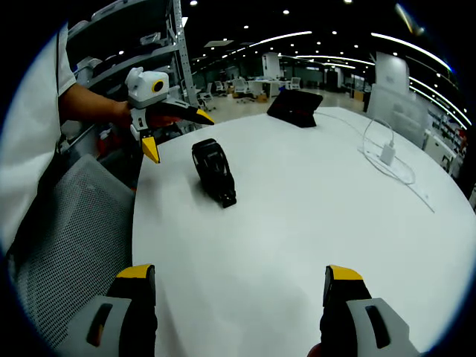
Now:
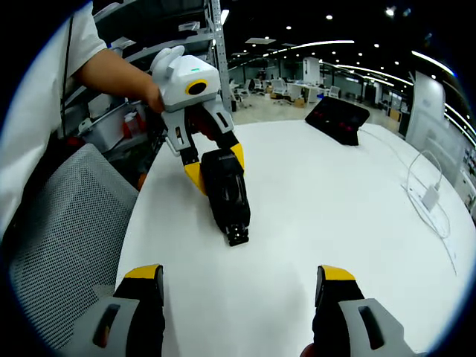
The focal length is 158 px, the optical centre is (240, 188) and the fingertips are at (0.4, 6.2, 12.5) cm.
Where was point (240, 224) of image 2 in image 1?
[228, 191]
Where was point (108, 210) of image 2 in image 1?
[111, 210]
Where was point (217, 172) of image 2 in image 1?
[206, 154]
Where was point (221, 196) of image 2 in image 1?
[212, 169]
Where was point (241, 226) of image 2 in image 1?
[229, 192]
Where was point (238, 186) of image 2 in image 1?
[223, 161]
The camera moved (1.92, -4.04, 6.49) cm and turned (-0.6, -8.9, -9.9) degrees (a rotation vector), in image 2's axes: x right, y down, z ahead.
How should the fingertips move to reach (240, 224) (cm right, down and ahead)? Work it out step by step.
Same point in image 1: (228, 191)
Lens distortion: small
Without the rotation = (228, 191) rotated by (0.6, 8.9, 9.9) degrees = (252, 189)
Shift in y = 189 − 224 = -35 px
Pixels from centre = 189 − 188 = 1 px
Depth = (focal length × move down − pixels from centre × move ahead) ÷ shift = (158 × (-4.04) − 1 × 6.49) ÷ (-35) = (-638.32 − 6.49) ÷ (-35) = -644.81 ÷ (-35) = 18.4 cm
Right of the camera = (x − centre x) × depth ÷ focal length = (240 − 240) × 18.4 ÷ 158 = 0.0 cm
Down from the camera = (y − centre y) × depth ÷ focal length = (224 − 188) × 18.4 ÷ 158 = 4.2 cm
From the fingertips = (right, down, depth) − fingertips = (0.0, 4.2, 18.4) − (0.4, 6.2, 12.5) = (-0.4, -2.0, 5.9) cm
Between the fingers? no
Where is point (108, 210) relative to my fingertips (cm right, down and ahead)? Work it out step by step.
Same point in image 1: (111, 210)
Lens distortion: too large to triangulate
Depth by eye ≈ 21.2 cm
Right of the camera ≈ -24.1 cm
Down from the camera ≈ 4.0 cm
From the fingertips = (right, down, depth) − fingertips = (-24.1, 4.0, 21.2) − (0.4, 6.2, 12.5) = (-24.5, -2.2, 8.7) cm
Between the fingers? no
